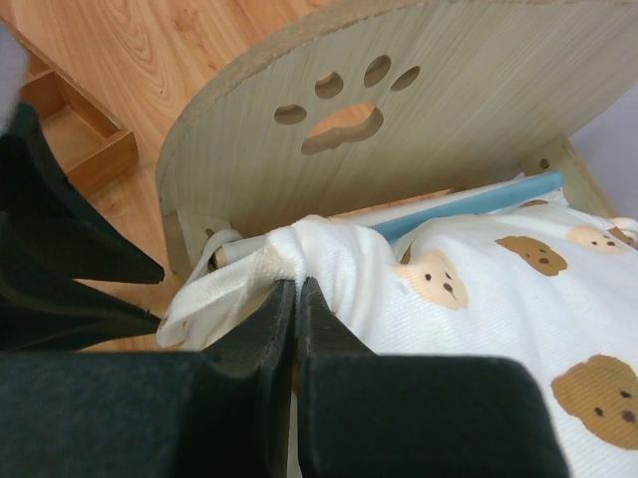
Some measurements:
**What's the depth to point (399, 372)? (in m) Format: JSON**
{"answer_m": 0.032}

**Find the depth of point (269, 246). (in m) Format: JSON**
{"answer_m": 0.142}

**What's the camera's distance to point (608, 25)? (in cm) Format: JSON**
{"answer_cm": 21.4}

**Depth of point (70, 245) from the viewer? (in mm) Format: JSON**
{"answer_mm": 195}

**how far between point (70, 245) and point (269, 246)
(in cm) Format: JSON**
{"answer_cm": 12.0}

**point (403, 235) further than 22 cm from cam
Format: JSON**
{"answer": true}

